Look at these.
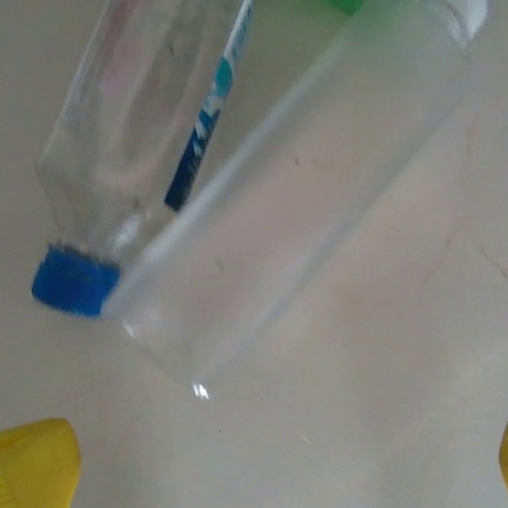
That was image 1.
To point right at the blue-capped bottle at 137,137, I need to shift 56 mm left and 45 mm up.
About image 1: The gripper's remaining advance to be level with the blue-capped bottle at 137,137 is 105 mm.
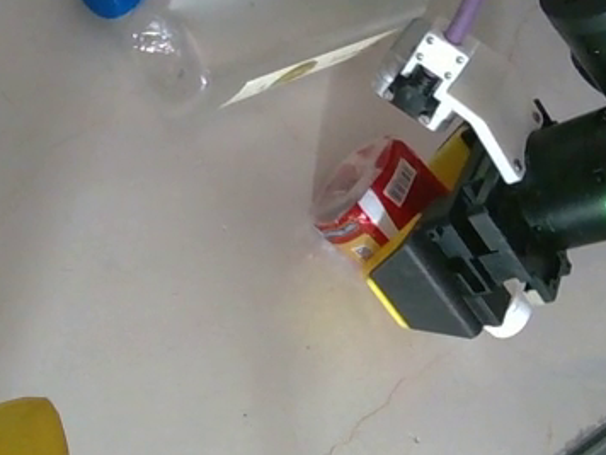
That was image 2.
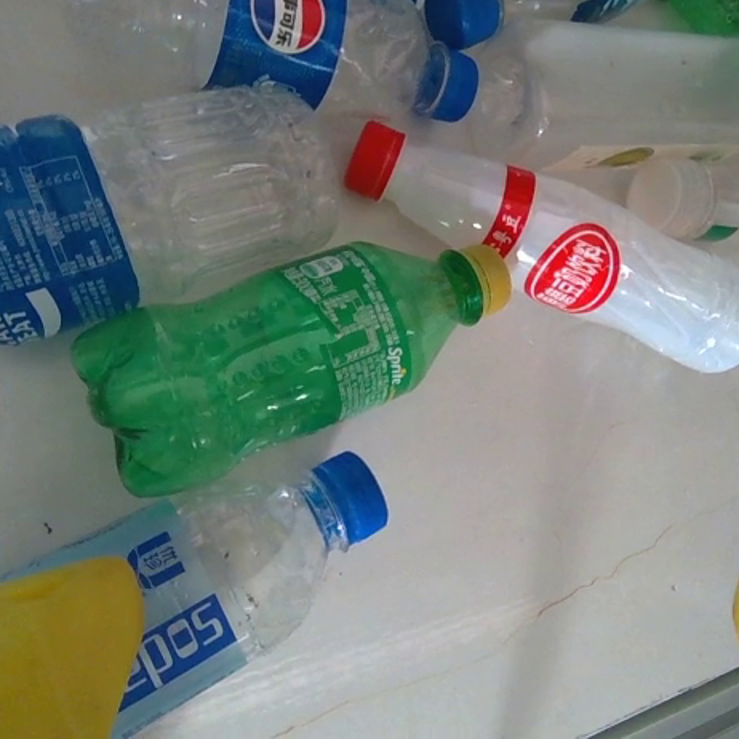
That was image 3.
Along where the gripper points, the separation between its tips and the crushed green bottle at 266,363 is 108 mm.
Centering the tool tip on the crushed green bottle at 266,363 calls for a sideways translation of 53 mm left.
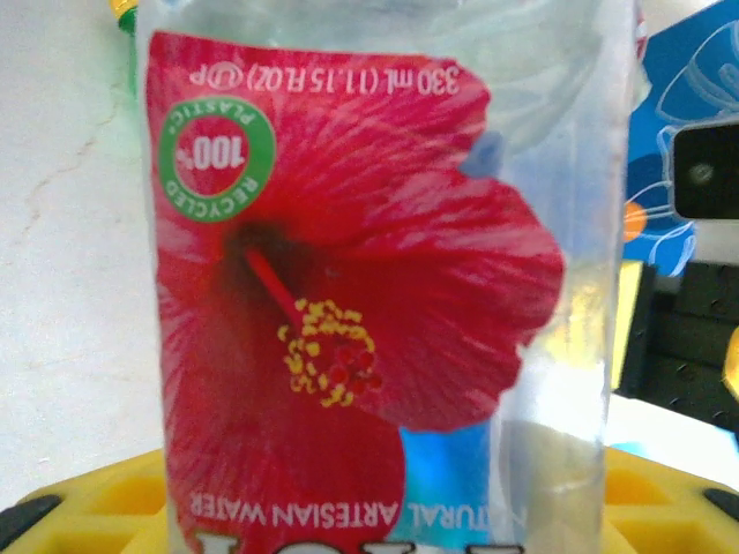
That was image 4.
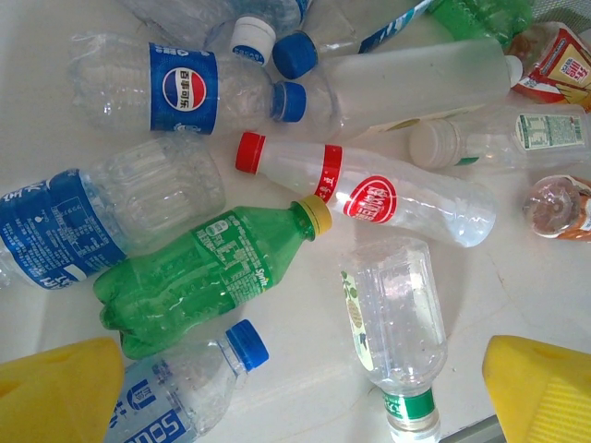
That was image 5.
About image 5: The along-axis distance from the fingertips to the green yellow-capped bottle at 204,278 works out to 111 mm.
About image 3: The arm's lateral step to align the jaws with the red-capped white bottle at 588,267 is 66 mm right.
